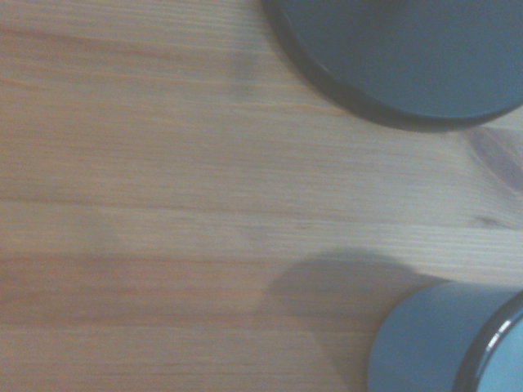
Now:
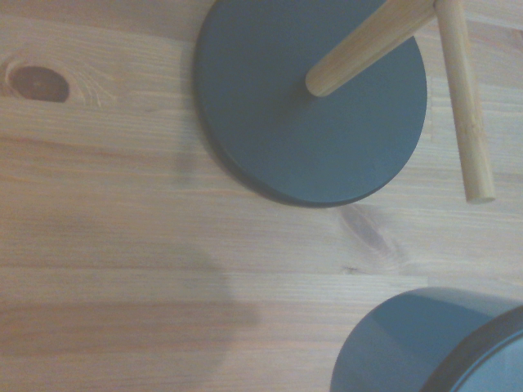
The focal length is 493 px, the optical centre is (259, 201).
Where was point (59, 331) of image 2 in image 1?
[72, 294]
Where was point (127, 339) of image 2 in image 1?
[167, 308]
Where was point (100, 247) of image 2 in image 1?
[130, 179]
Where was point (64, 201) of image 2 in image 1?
[82, 114]
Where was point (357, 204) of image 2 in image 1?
[491, 128]
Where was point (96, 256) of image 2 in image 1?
[124, 190]
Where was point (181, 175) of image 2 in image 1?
[239, 84]
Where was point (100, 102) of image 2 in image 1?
out of view
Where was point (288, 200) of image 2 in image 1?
[392, 116]
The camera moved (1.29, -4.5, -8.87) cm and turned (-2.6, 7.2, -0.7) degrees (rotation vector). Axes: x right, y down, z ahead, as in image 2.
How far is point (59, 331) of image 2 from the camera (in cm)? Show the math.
In image 1: (72, 294)
Lens distortion: small
Corrected for the turn = (72, 294) rotated by (2.6, -7.2, 0.7) degrees = (-2, 273)
Parallax in x = -2 − 59 = -61 px
Pixels from centre = -2 − 259 = -261 px
Depth = (focal length × move right − pixels from centre × move ahead) ÷ parallax = (493 × 1.29 − (-261) × (-8.87)) ÷ (-61) = (635.97 − 2315.07) ÷ (-61) = -1679.1 ÷ (-61) = 27.5 cm
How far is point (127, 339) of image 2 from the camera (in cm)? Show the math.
In image 1: (167, 308)
Lens distortion: small
Corrected for the turn = (167, 308) rotated by (2.6, -7.2, 0.7) degrees = (101, 286)
Parallax in y = 286 − 339 = -53 px
Pixels from centre = 286 − 201 = 85 px
Depth = (focal length × move down − pixels from centre × move ahead) ÷ parallax = (493 × (-4.5) − 85 × (-8.87)) ÷ (-53) = (-2218.5 − (-753.95)) ÷ (-53) = -1464.55 ÷ (-53) = 27.6 cm
